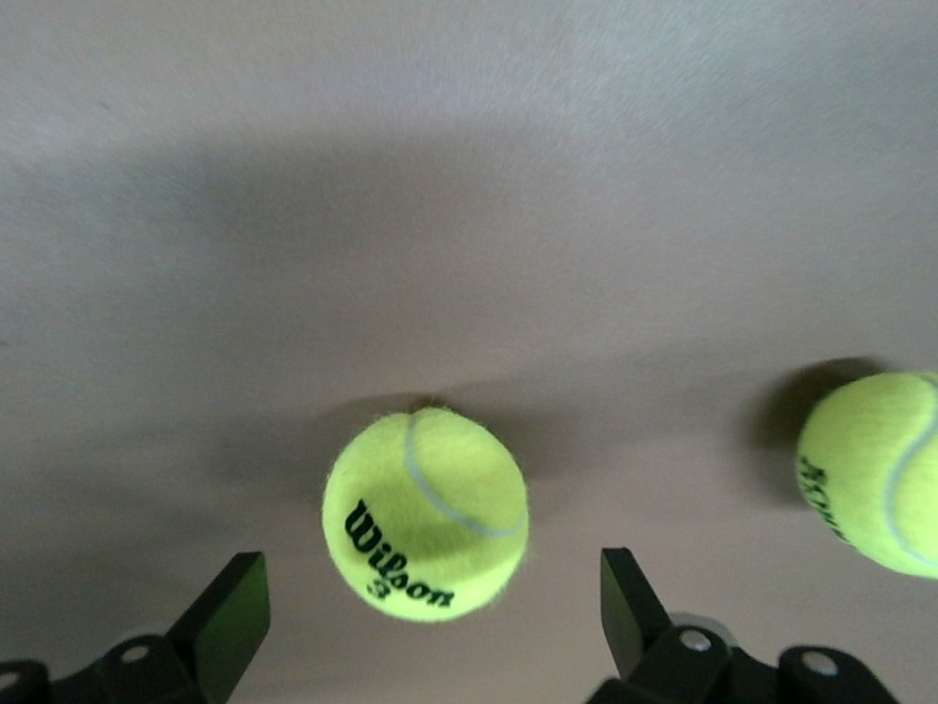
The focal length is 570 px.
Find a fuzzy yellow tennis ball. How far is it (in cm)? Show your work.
Pixel: (427, 515)
Edge pixels: (352, 441), (501, 590)
Apparent span = sqrt((501 - 352)^2 + (590 - 441)^2) = 211 px
Actual span: about 6.5 cm
Depth = focal length * actual span / apparent span = 570 * 6.5 / 211 = 17.6 cm
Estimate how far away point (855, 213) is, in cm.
19.1
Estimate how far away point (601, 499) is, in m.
0.229
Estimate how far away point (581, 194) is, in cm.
18.5
